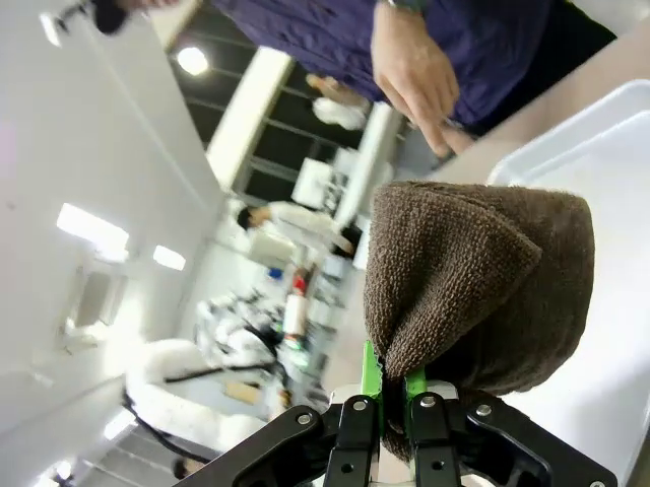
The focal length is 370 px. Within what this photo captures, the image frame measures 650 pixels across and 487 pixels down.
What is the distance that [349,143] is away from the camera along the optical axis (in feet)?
20.925

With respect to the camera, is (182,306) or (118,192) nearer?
(118,192)

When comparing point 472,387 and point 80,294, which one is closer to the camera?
point 472,387

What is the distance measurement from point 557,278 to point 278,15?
2.093 feet

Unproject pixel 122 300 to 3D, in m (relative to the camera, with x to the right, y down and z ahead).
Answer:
(-1.977, 0.463, 3.343)

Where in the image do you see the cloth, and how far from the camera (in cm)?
(477, 285), 10.4 cm

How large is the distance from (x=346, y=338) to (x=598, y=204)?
822mm

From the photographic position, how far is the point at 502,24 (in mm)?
434

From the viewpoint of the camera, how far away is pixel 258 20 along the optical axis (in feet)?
1.912

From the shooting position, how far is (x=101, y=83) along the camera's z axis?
1905mm

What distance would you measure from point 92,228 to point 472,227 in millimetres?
2950

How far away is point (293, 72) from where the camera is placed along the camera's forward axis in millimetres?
6243

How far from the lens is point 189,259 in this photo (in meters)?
5.291

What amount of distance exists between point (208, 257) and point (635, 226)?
19.865 feet

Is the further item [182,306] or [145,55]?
[182,306]

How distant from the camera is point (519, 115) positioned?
0.452 m

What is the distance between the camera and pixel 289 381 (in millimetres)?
2381

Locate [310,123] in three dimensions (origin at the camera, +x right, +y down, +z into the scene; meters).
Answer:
(-0.167, -2.340, 6.321)
